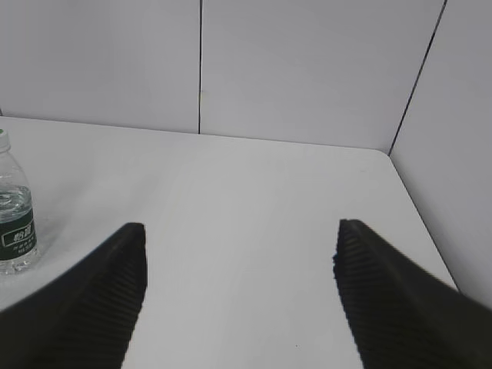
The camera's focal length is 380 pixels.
[request] Scanning this photo from bottom to top, which of the white cap at <4, 136> or the bottle at <18, 234> do you reach last?
(A) the bottle
(B) the white cap
[reply] (B) the white cap
[request] If the photo were a map with north at the top, would the white cap at <4, 136> be south of the bottle at <18, 234>?
(A) yes
(B) no
[reply] (B) no
[request] Would the bottle at <18, 234> survive a crop that discards everything to the right of the gripper?
(A) yes
(B) no
[reply] (A) yes
